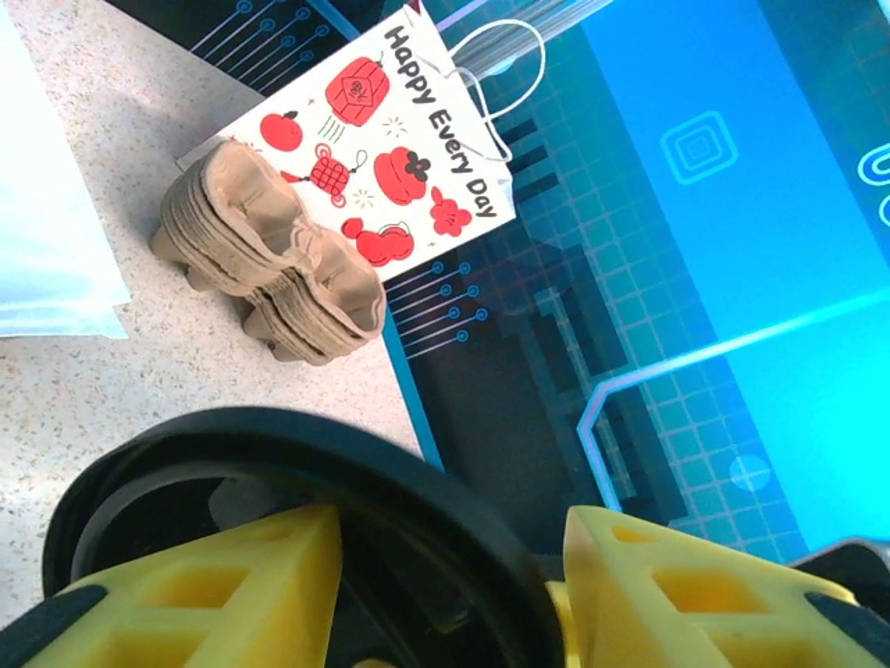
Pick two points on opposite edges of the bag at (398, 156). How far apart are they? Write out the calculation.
True span: about 20.5 cm
Endpoints: (331, 57), (458, 245)
Span in the image = sqrt((458 - 331)^2 + (245 - 57)^2) = 227 px
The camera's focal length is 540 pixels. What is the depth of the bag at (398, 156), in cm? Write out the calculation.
Depth = focal length * true span / span in the image = 540 * 20.5 / 227 = 48.8 cm
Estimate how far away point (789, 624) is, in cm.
5.6
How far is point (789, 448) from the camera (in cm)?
63.7
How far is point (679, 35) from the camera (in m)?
0.69
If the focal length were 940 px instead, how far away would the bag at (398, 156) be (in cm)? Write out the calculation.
Depth = focal length * true span / span in the image = 940 * 20.5 / 227 = 84.9 cm
